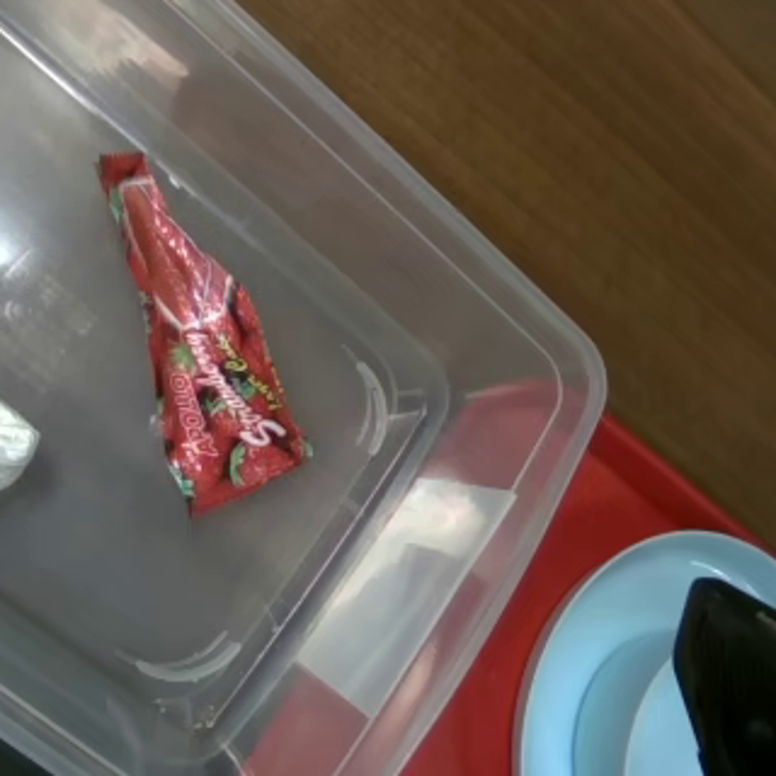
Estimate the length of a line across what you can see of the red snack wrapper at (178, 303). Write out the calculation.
Real size: about 13.6 cm
Endpoints: (121, 155), (252, 492)
Size in the image = sqrt((252 - 121)^2 + (492 - 155)^2) = 362 px
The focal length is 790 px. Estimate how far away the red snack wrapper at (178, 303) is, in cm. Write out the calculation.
Distance from the camera = focal length * real size / size in the image = 790 * 13.6 / 362 = 29.7 cm
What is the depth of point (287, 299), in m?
0.325
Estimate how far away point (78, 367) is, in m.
0.294
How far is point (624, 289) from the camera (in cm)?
39.1
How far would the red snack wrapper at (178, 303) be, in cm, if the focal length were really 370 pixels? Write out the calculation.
Distance from the camera = focal length * real size / size in the image = 370 * 13.6 / 362 = 13.9 cm
